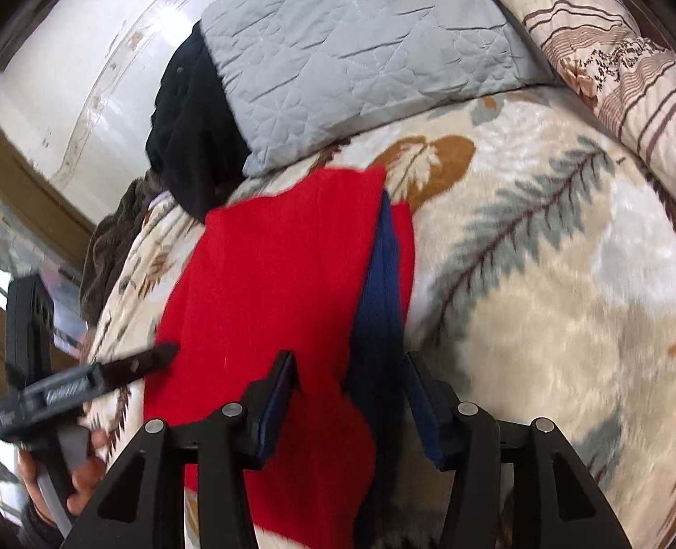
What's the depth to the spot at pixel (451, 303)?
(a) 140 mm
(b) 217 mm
(a) 140 mm
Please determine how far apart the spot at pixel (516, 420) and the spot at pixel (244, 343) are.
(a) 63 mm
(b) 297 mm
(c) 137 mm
(c) 137 mm
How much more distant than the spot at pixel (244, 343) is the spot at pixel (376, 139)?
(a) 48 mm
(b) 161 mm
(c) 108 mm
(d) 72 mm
(b) 161 mm
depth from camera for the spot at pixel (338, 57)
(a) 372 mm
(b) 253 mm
(b) 253 mm
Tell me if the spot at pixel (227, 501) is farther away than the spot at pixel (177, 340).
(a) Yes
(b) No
(b) No
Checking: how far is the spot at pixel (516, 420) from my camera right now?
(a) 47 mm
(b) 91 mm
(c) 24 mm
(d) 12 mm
(b) 91 mm
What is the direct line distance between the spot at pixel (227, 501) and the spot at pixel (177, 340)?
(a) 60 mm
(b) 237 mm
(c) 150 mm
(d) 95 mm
(c) 150 mm
